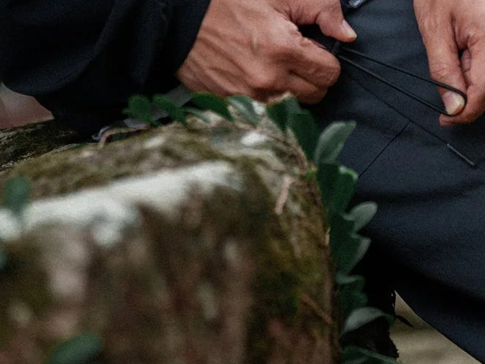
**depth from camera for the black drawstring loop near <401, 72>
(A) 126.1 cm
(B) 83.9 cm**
A

